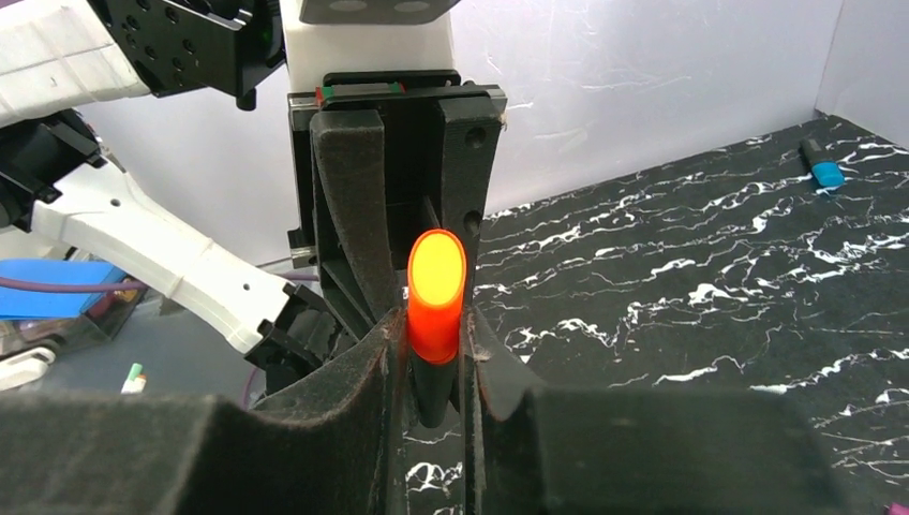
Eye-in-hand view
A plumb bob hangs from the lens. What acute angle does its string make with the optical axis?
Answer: Around 51 degrees
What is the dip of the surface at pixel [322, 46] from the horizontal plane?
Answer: Around 75 degrees
